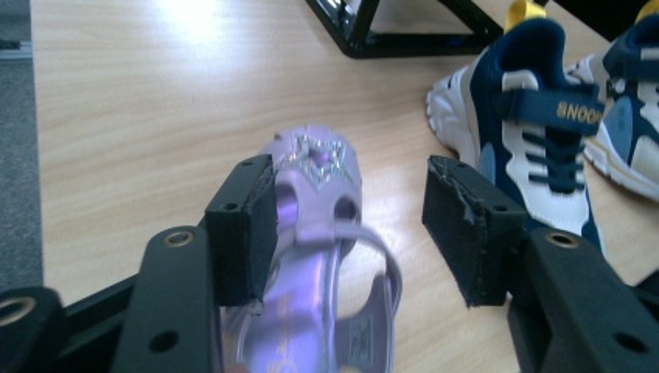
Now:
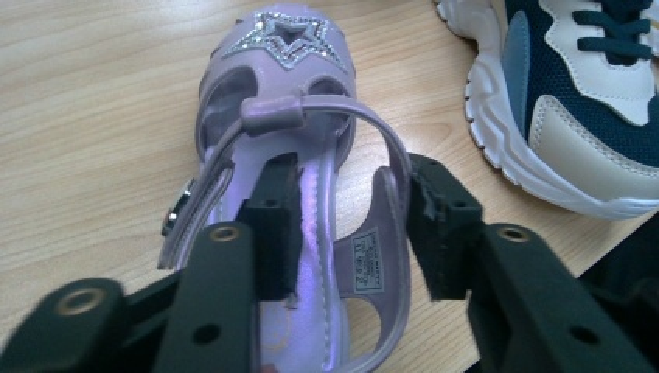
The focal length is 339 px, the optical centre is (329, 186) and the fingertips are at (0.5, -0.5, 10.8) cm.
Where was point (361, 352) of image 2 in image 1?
out of view
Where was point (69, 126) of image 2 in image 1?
[135, 204]
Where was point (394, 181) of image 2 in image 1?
[389, 286]
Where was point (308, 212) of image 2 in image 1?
[316, 292]
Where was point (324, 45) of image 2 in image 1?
[343, 167]
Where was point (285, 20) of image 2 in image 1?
[316, 145]
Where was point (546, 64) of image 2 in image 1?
[506, 188]
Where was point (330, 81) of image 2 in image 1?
[346, 198]
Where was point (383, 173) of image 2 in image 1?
[382, 280]
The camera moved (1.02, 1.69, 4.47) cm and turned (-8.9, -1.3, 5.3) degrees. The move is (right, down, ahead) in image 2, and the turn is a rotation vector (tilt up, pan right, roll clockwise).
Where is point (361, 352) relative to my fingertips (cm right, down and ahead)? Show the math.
Match in image 1: out of view, so can't triangulate
Estimated depth ≈ 12.9 cm
Right of the camera = (x − centre x) × depth / focal length = (361 − 329) × 12.9 / 339 = 1.2 cm
Down from the camera = (y − centre y) × depth / focal length = (352 − 186) × 12.9 / 339 = 6.3 cm
Offset = (right, down, depth) − fingertips = (1.2, 6.3, 12.9) − (0.5, -0.5, 10.8) = (0.7, 6.8, 2.1) cm
Would the fingertips close on that exact spot? no
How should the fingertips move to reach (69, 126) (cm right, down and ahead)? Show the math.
Match in image 1: (135, 204)
Lens distortion: small
Corrected for the turn = (135, 204) rotated by (8.9, 1.3, -5.3) degrees = (145, 169)
Disparity in x = 145 − 69 = 76 px
Pixels from centre = 145 − 329 = -184 px
Depth = (focal length × move right − pixels from centre × move ahead) / disparity = (339 × 1.02 − (-184) × 4.47) / 76 = (345.78 − (-822.48)) / 76 = 1168.26 / 76 = 15.4 cm
Right of the camera ≈ -12.0 cm
Down from the camera ≈ -2.8 cm
Offset = (right, down, depth) − fingertips = (-12.0, -2.8, 15.4) − (0.5, -0.5, 10.8) = (-12.5, -2.3, 4.6) cm
Would the fingertips close on that exact spot? no
